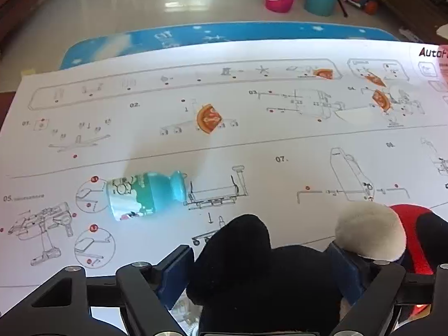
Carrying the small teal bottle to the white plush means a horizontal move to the right in the frame.
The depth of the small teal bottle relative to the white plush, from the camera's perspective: farther.
